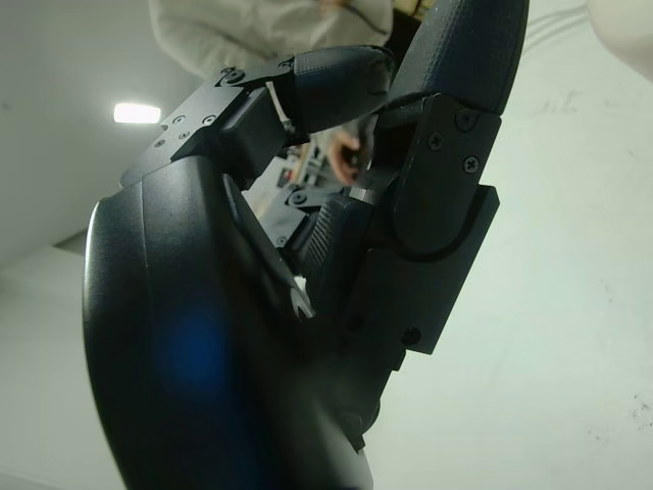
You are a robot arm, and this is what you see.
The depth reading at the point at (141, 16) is 180.3 cm.
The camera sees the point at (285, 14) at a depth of 67.1 cm.
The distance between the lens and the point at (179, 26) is 68.1 cm.
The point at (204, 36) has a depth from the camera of 69.6 cm.
